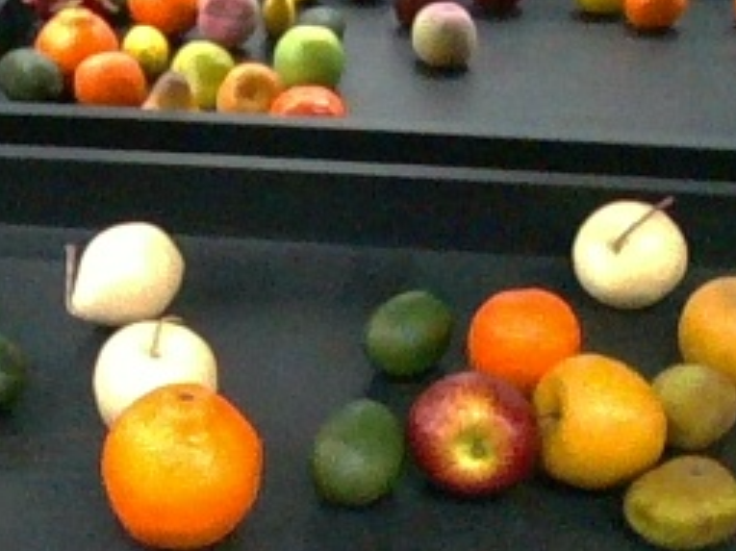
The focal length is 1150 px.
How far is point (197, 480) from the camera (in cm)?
67.2
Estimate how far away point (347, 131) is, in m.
1.186
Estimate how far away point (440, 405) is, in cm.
74.3
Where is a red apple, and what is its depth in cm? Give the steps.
Pixel: (471, 431)
Opposite edges: (408, 434), (538, 434)
Span in the image = 538 - 408 = 130 px
True span ≈ 8.2 cm
Depth = focal length * true span / span in the image = 1150 * 8.2 / 130 = 72.5 cm
